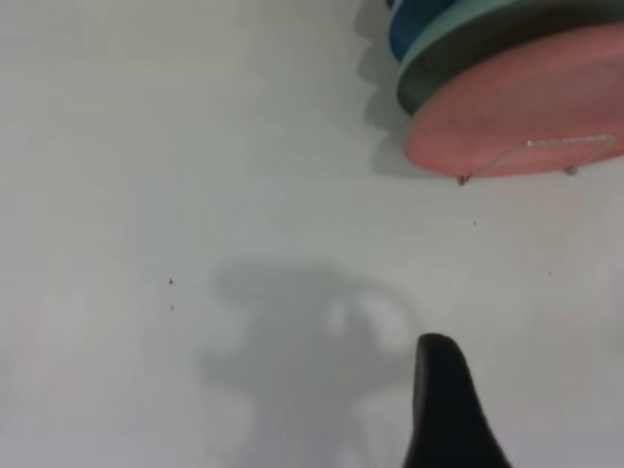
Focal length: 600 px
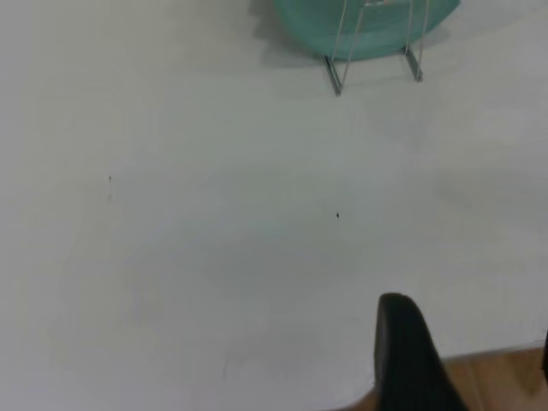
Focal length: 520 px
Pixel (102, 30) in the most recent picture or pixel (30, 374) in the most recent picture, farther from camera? Pixel (102, 30) in the most recent picture.
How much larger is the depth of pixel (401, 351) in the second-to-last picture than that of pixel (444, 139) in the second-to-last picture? Roughly 0.091 m.
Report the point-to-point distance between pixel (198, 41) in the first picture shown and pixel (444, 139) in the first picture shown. Roughly 0.226 m.
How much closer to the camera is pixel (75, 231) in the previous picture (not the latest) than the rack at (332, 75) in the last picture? 0.103 m.
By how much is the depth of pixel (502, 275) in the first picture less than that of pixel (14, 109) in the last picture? 0.105 m.
